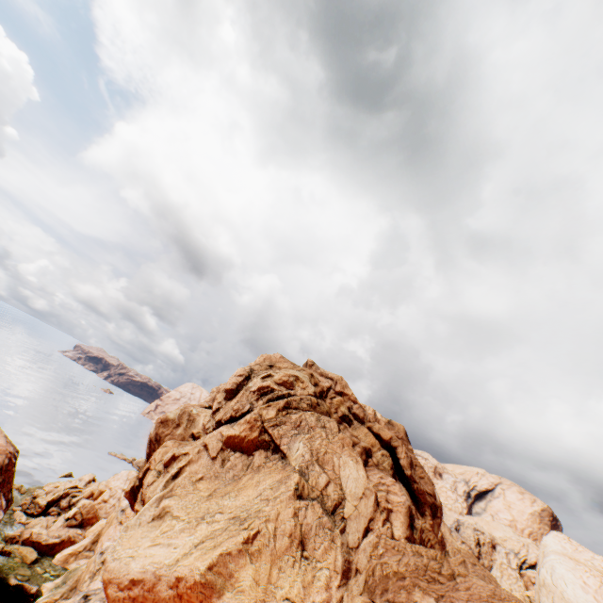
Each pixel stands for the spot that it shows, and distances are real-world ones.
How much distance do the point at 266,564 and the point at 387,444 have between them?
20643mm

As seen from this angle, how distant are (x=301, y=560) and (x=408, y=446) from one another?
27.7 meters

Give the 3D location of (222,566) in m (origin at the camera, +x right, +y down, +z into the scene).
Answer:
(-5.42, 18.27, 20.77)

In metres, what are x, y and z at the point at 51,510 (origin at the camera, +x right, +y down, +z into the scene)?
(-40.89, 34.11, 49.28)

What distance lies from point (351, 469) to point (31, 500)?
53294 millimetres

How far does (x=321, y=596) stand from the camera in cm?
2155

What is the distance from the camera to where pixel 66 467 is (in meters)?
69.4

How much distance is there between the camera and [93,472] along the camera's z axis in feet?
243

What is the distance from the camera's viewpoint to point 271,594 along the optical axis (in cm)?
2070

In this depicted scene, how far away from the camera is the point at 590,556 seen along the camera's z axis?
94.0 ft

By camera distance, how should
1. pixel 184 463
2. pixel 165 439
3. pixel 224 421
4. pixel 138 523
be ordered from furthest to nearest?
pixel 165 439 → pixel 224 421 → pixel 184 463 → pixel 138 523

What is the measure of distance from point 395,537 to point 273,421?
15545 mm

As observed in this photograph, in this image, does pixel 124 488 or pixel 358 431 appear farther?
pixel 124 488

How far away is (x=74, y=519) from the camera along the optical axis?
4594cm

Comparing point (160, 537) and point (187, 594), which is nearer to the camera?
point (187, 594)

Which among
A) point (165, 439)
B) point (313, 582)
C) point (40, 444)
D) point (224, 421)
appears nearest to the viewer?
point (313, 582)

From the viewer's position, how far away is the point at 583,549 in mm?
29859

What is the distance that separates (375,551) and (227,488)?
45.4 ft

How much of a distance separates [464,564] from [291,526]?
14578 millimetres

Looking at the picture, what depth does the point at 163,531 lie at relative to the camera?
22906 millimetres

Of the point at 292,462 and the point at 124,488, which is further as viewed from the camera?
the point at 124,488

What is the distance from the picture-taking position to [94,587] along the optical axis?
25266 mm

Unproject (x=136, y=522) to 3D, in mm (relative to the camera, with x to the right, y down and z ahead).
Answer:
(-13034, 17416, 23766)
